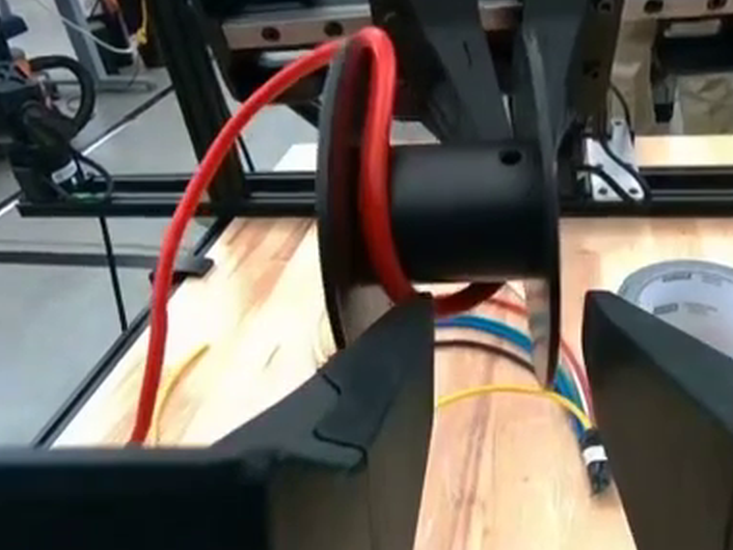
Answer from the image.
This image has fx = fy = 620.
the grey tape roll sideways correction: Right 166mm
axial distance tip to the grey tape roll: 291mm
